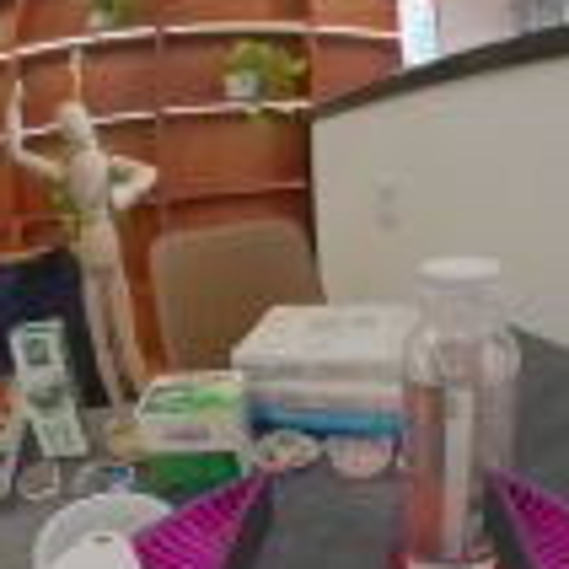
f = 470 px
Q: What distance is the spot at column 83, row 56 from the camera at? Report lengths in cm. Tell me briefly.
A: I'd say 205.9 cm.
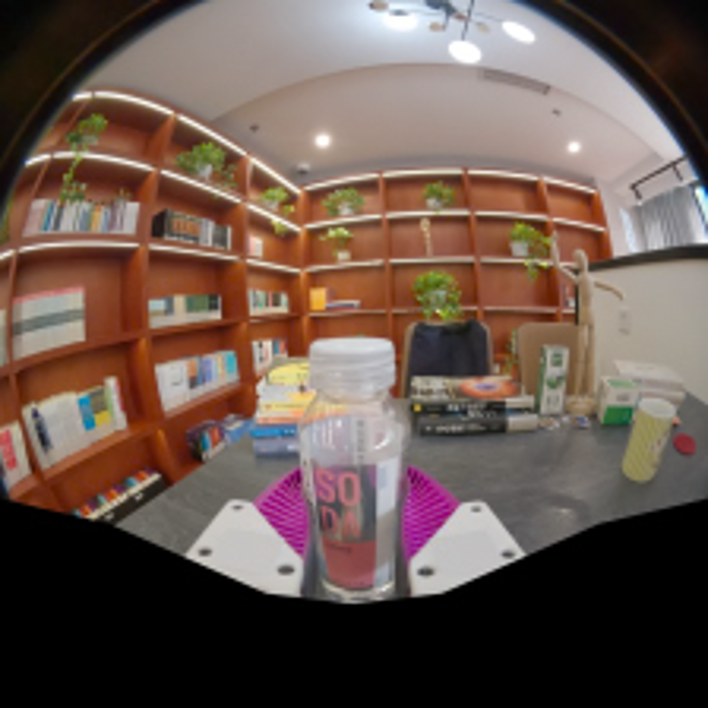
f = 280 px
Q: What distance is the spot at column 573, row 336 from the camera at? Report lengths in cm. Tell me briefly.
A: I'd say 90.1 cm.
